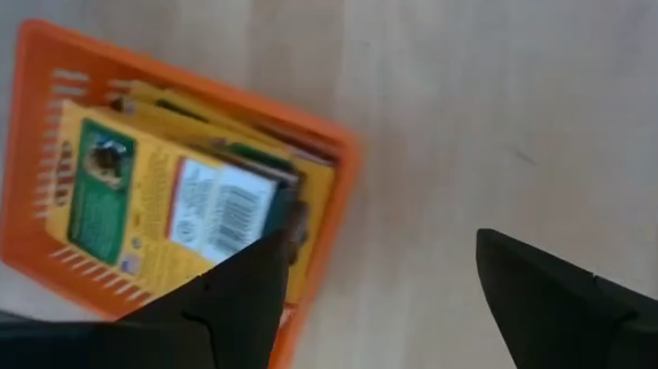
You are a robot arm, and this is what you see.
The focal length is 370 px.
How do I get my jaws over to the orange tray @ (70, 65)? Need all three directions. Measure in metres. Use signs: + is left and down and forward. [0.136, -0.046, 0.078]
